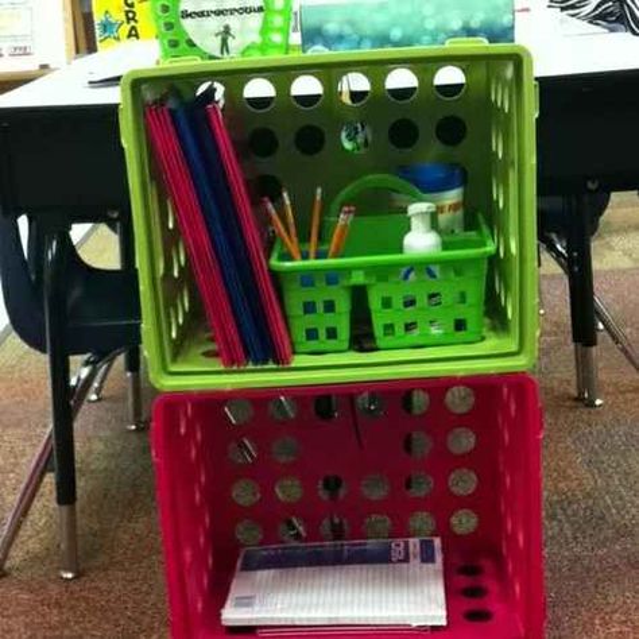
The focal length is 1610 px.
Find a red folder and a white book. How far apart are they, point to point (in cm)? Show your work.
Red folder: pixel (194, 235), depth ≈ 174.3 cm
White book: pixel (340, 584), depth ≈ 202.7 cm
Offset across the image ≈ 45.3 cm
Depth offset = 202.7 - 174.3 = 28.4 cm
Total distance = sqrt(offset across the image^2 + depth offset^2) = sqrt(45.3^2 + 28.4^2) = 53.5 cm
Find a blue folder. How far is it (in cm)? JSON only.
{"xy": [221, 239], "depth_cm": 174.7}
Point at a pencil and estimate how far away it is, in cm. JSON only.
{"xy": [316, 224], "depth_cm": 190.4}
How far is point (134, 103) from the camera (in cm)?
171.0
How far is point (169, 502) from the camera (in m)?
1.84
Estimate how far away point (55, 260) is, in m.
2.15
